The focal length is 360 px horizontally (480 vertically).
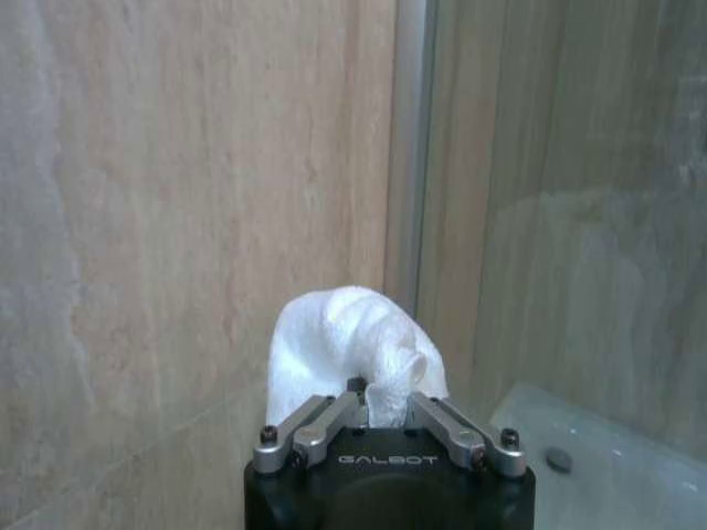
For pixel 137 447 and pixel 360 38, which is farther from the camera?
pixel 360 38

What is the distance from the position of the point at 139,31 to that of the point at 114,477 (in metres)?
0.256

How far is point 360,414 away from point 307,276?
0.251m

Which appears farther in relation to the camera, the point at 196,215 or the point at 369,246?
the point at 369,246

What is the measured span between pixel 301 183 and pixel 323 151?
0.041 m

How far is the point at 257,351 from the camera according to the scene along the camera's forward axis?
0.376 meters

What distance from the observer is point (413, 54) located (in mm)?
447

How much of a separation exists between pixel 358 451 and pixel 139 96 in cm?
24.4

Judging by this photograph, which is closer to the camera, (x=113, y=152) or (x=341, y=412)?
(x=341, y=412)

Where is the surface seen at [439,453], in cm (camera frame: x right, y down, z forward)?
(3.0, 5.3, 13.8)

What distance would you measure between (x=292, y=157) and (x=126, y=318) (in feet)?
0.602

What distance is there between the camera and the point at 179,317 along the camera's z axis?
0.305 m

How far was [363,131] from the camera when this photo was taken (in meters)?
0.443

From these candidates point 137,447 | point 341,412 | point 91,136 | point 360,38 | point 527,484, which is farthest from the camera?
point 360,38

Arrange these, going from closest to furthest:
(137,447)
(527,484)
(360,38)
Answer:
(527,484), (137,447), (360,38)

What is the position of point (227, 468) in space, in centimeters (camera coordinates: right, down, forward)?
(-13.6, 15.3, 36.6)

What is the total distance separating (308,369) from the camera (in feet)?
0.723

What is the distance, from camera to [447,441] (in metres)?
0.138

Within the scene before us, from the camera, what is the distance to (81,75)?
0.230m

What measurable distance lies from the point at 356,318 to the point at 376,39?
0.321 metres

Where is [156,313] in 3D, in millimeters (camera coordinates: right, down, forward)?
(-165, 27, 290)

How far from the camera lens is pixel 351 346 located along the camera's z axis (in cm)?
20.4

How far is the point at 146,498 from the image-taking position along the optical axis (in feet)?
1.012
